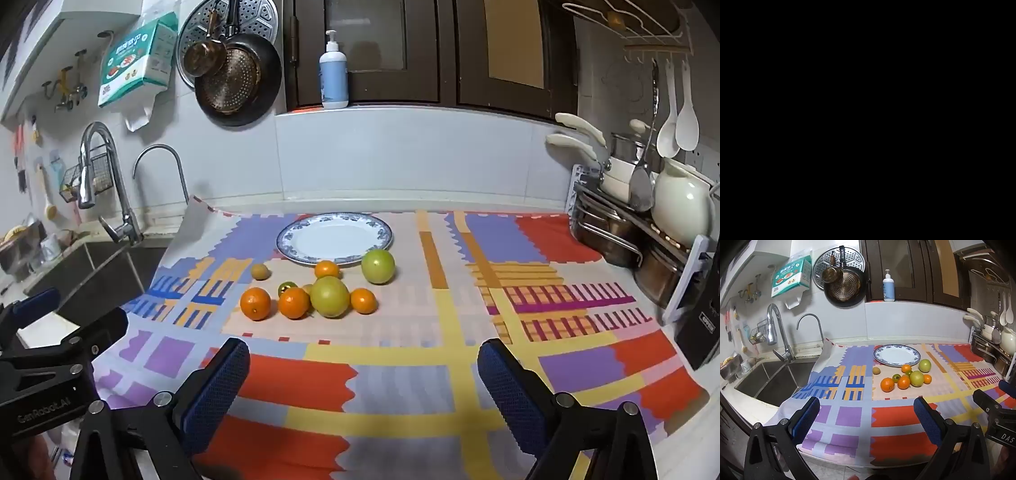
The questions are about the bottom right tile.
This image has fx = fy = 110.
**ok so the brown kiwi near <876, 370> and the pump bottle near <888, 287>, which one is further away from the camera in this shot**
The pump bottle.

**What is the distance between the camera and the steel sink near <772, 380>?**
45.6 cm.

**which one is more distant point <923, 417> or point <937, 360>**
Point <937, 360>.

**Pick the nearer of point <921, 402> and point <818, 379>.**
Point <921, 402>.

**Depth reading at point <853, 381>?**
38.8 cm.

**Could you work out the distance between the brown kiwi near <876, 370> and the pump bottle near <888, 287>?**
42.7 cm.

